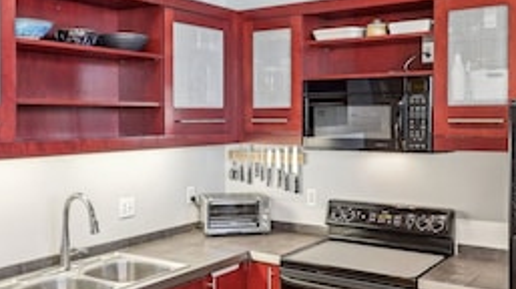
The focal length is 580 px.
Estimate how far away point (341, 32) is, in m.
3.29
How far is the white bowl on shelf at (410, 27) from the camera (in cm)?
307.4
